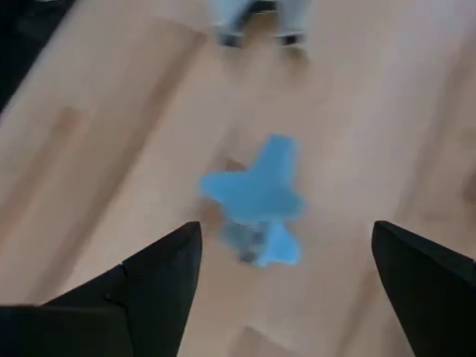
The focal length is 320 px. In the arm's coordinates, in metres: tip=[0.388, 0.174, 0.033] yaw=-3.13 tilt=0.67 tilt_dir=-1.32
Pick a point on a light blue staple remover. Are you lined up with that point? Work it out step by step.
Light blue staple remover: pixel (254, 207)
Going straight down, the gripper lands at: (301, 242)
Gap right in the image ≈ -0.013 m
Gap up in the image ≈ 0.009 m
Image right, in the arm's axes = (cos(yaw), sin(yaw)) = (cos(-3.13), sin(-3.13)) = (-1.000, -0.012)
Image up, in the arm's axes = (-sin(yaw), cos(yaw)) = (0.012, -1.000)
Move = gap right · image right + gap up · image up = -0.013 · (-1.000, -0.012) + 0.009 · (0.012, -1.000) = (0.013, -0.009) m
New position = tip + move = (0.388, 0.174) + (0.013, -0.009) = (0.401, 0.165) m
Distance to move = √(0.013² + (-0.009)²) = 0.016 m
Lined up (within 0.02 m)? 0.016 < 0.02, so yes
